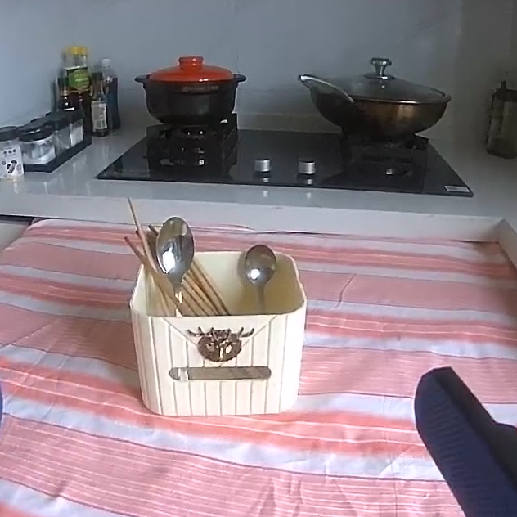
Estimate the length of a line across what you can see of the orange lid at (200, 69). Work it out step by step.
True size ≈ 16.0 cm
Edge pixels: (158, 69), (228, 69)
Apparent size = 228 - 158 = 70 px
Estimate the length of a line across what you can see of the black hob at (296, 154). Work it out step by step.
True size ≈ 74.8 cm
Edge pixels: (131, 147), (446, 162)
Apparent size = √((446 - 131)² + (162 - 147)²) = 315 px
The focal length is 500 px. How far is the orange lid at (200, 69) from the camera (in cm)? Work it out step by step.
Distance = focal length · true size / apparent size = 500 · 16.0 / 70 = 114.3 cm
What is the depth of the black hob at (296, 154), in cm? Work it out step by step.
Distance = focal length · true size / apparent size = 500 · 74.8 / 315 = 118.7 cm
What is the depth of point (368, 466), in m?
0.407
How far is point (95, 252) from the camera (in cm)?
81.8
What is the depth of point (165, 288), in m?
0.526
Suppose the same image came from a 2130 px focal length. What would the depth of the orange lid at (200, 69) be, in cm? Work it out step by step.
Distance = focal length · true size / apparent size = 2130 · 16.0 / 70 = 486.9 cm
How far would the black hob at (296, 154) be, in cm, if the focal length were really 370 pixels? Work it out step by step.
Distance = focal length · true size / apparent size = 370 · 74.8 / 315 = 87.9 cm
